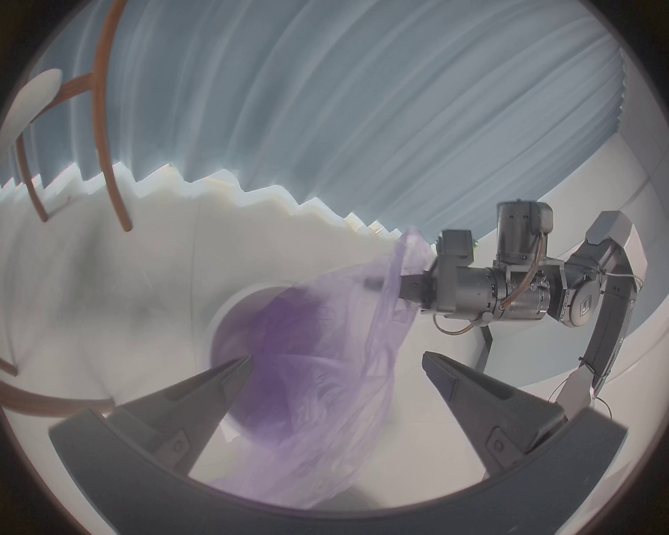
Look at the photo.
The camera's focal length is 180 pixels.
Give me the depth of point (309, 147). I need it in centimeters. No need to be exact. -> 54 cm or so.
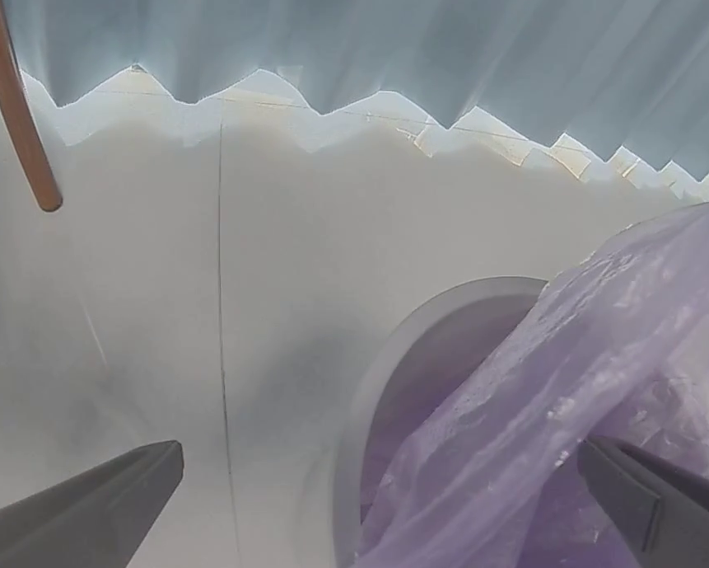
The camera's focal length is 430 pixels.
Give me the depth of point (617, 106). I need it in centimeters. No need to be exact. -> 70 cm or so.
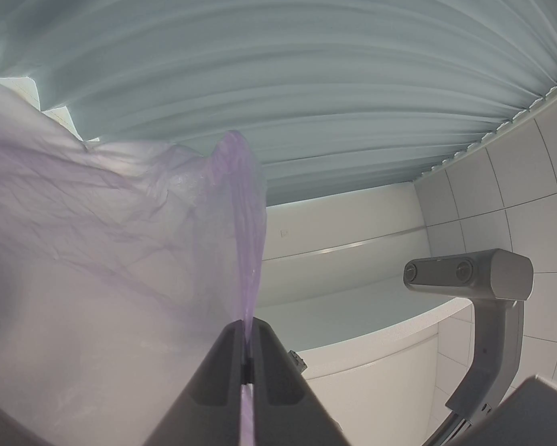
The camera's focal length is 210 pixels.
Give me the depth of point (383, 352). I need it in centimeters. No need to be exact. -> 184 cm or so.
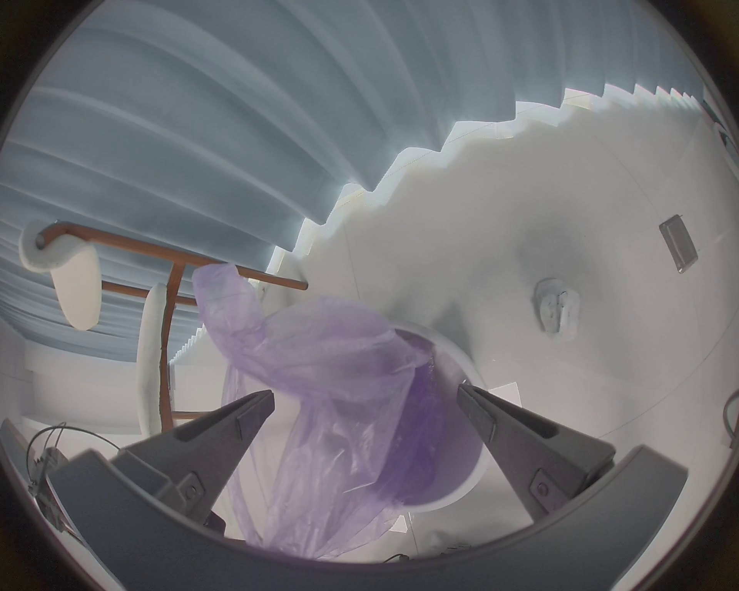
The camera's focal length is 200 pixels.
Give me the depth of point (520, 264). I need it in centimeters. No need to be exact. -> 34 cm or so.
